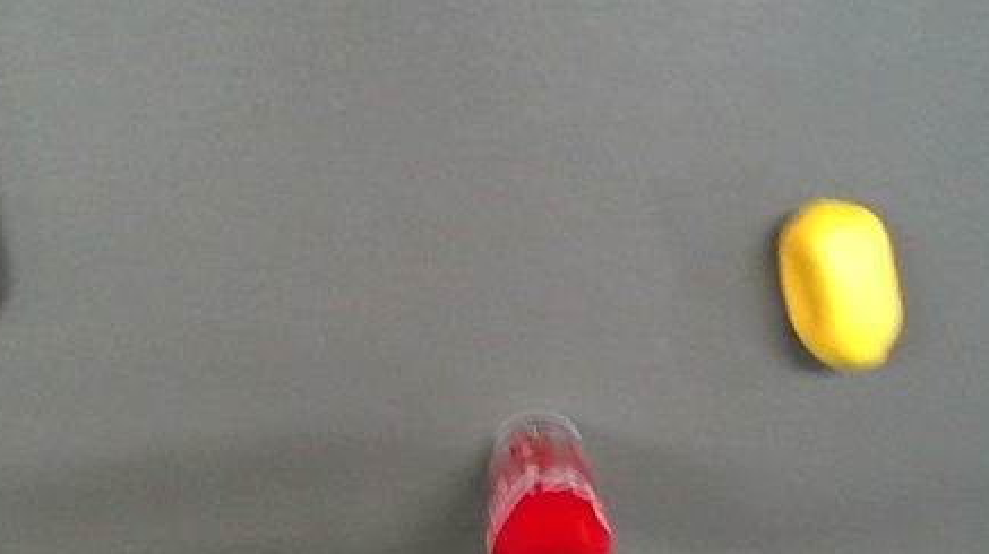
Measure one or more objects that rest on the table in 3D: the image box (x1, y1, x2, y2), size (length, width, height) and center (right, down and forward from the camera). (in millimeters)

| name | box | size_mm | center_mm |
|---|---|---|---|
| yellow plastic lemon | [776, 199, 903, 371] | [81, 48, 34] | [166, 4, 430] |

